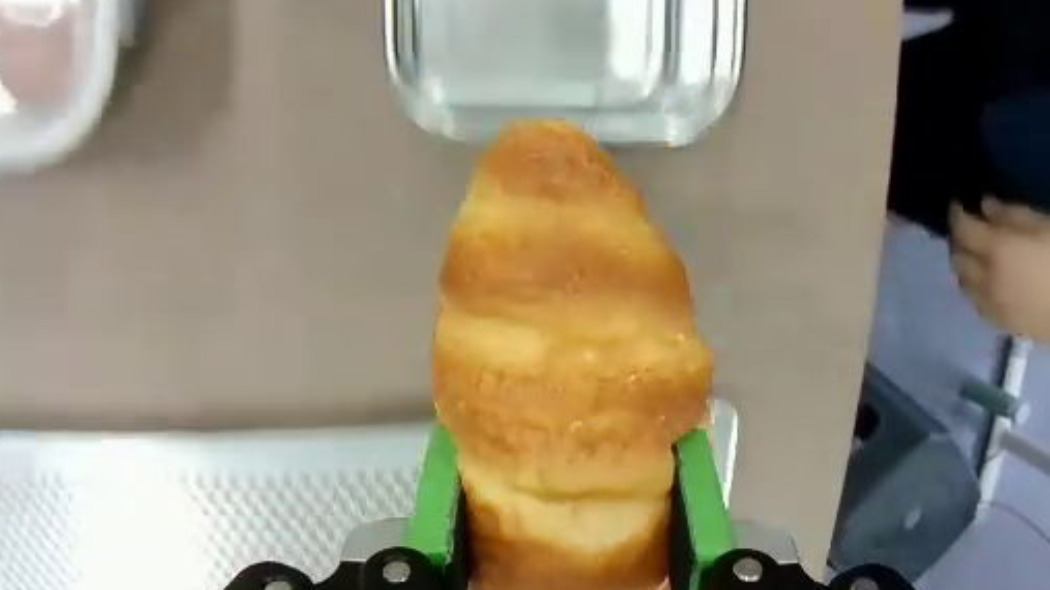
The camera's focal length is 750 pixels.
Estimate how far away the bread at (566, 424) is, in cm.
12.9
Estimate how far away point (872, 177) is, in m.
0.356
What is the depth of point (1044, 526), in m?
1.603
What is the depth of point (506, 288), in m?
0.121
